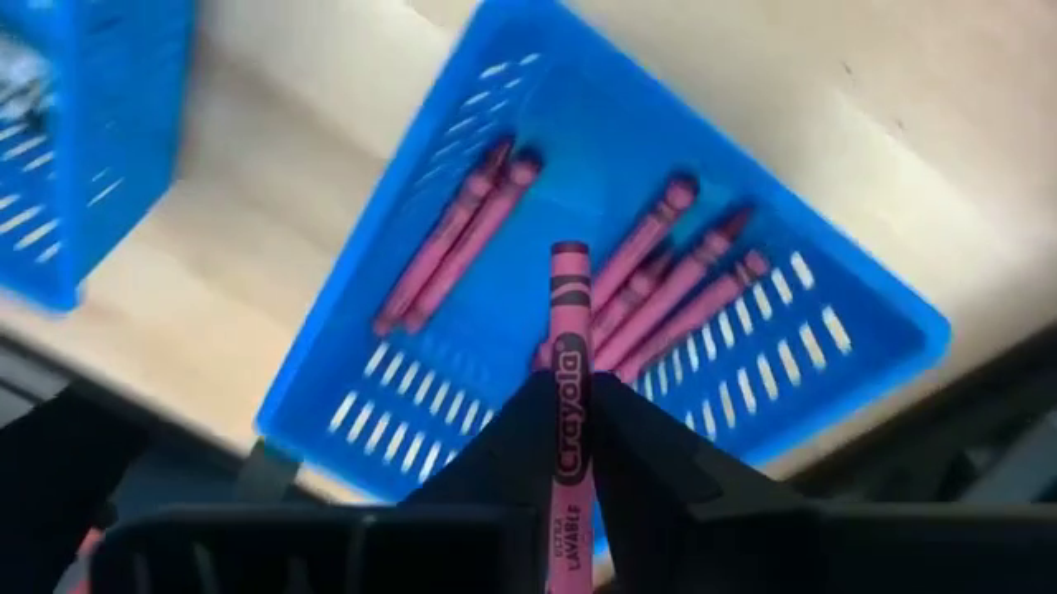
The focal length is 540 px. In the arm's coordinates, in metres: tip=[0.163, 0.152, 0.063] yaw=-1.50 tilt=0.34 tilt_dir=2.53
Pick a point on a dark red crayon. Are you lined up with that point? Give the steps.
Dark red crayon: at (570, 543)
Going straight down, the gripper lands at: (608, 230)
Error right in the image ≈ 0.004 m
Error up in the image ≈ -0.008 m
Image right, in the arm's axes = (cos(yaw), sin(yaw)) = (cos(-1.50), sin(-1.50)) = (0.071, -0.997)
Image up, in the arm's axes = (-sin(yaw), cos(yaw)) = (0.997, 0.071)
Move = error right · image right + error up · image up = 0.004 · (0.071, -0.997) + (-0.008) · (0.997, 0.071) = (-0.008, -0.005) m
Goal = tip + move = (0.163, 0.152) + (-0.008, -0.005) = (0.155, 0.147) m
Distance to move = √((-0.008)² + (-0.005)²) = 0.009 m
Lined up (within 0.02 m)? 0.009 < 0.02, so yes
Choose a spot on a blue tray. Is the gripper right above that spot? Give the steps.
Blue tray: at (375, 410)
Going straight down, the gripper lands at: (608, 230)
Error right in the image ≈ -0.073 m
Error up in the image ≈ -0.063 m
Image right, in the arm's axes = (cos(yaw), sin(yaw)) = (cos(-1.50), sin(-1.50)) = (0.071, -0.997)
Image up, in the arm's axes = (-sin(yaw), cos(yaw)) = (0.997, 0.071)
Move = error right · image right + error up · image up = -0.073 · (0.071, -0.997) + (-0.063) · (0.997, 0.071) = (-0.068, 0.068) m
Goal = tip + move = (0.163, 0.152) + (-0.068, 0.068) = (0.095, 0.220) m
Distance to move = √((-0.068)² + 0.068²) = 0.096 m
Lined up (within 0.02 m)? 0.096 ≥ 0.02, so no
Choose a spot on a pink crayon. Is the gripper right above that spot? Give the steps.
Pink crayon: at (479, 183)
Going straight down, the gripper lands at: (608, 230)
Error right in the image ≈ -0.038 m
Error up in the image ≈ 0.015 m
Image right, in the arm's axes = (cos(yaw), sin(yaw)) = (cos(-1.50), sin(-1.50)) = (0.071, -0.997)
Image up, in the arm's axes = (-sin(yaw), cos(yaw)) = (0.997, 0.071)
Move = error right · image right + error up · image up = -0.038 · (0.071, -0.997) + 0.015 · (0.997, 0.071) = (0.012, 0.039) m
Goal = tip + move = (0.163, 0.152) + (0.012, 0.039) = (0.175, 0.191) m
Distance to move = √(0.012² + 0.039²) = 0.041 m
Lined up (within 0.02 m)? 0.041 ≥ 0.02, so no
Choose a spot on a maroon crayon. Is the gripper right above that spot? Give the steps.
Maroon crayon: at (729, 286)
Going straight down, the gripper lands at: (608, 230)
Error right in the image ≈ 0.038 m
Error up in the image ≈ -0.011 m
Image right, in the arm's axes = (cos(yaw), sin(yaw)) = (cos(-1.50), sin(-1.50)) = (0.071, -0.997)
Image up, in the arm's axes = (-sin(yaw), cos(yaw)) = (0.997, 0.071)
Move = error right · image right + error up · image up = 0.038 · (0.071, -0.997) + (-0.011) · (0.997, 0.071) = (-0.008, -0.039) m
Goal = tip + move = (0.163, 0.152) + (-0.008, -0.039) = (0.155, 0.113) m
Distance to move = √((-0.008)² + (-0.039)²) = 0.040 m
Lined up (within 0.02 m)? 0.040 ≥ 0.02, so no
